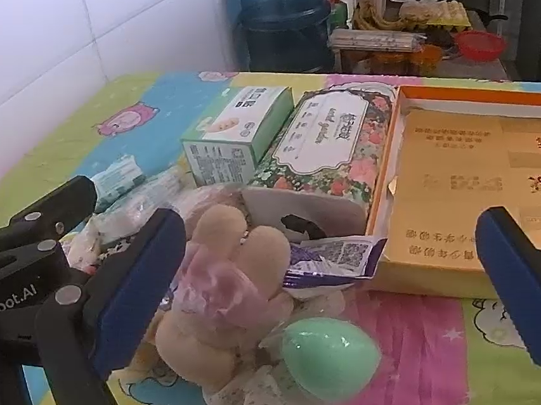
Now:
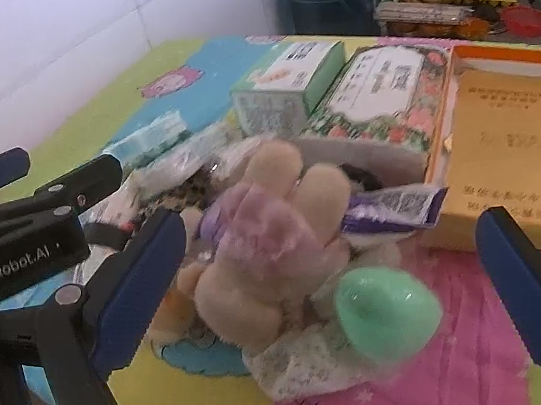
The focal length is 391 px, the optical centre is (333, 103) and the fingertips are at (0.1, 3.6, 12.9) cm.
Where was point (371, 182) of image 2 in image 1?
[315, 232]
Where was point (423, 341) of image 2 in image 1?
[363, 383]
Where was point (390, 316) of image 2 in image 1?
[329, 363]
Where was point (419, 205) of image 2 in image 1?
[359, 256]
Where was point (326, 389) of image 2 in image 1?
out of view
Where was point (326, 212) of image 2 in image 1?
[269, 270]
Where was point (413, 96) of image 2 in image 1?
[355, 146]
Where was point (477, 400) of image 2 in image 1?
out of view
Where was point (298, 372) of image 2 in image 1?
out of view
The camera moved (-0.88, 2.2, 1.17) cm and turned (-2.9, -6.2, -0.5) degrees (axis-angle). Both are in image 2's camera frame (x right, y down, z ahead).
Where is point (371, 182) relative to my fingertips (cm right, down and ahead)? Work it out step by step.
Match in image 1: (315, 232)
Lens distortion: too large to triangulate
Depth ≈ 23.0 cm
Right of the camera ≈ 2.3 cm
Down from the camera ≈ 4.8 cm
From the fingertips = (right, down, depth) - fingertips = (2.3, 4.8, 23.0) - (0.1, 3.6, 12.9) = (2.2, 1.2, 10.1) cm
Would the fingertips close on that exact spot? no
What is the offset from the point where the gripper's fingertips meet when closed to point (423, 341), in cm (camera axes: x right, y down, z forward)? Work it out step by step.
Match in image 1: (363, 383)
Lens distortion: too large to triangulate
Depth ≈ 13.6 cm
Right of the camera ≈ 3.7 cm
Down from the camera ≈ 9.9 cm
From the fingertips = (right, down, depth) - fingertips = (3.7, 9.9, 13.6) - (0.1, 3.6, 12.9) = (3.6, 6.3, 0.7) cm
Would the fingertips close on that exact spot? no
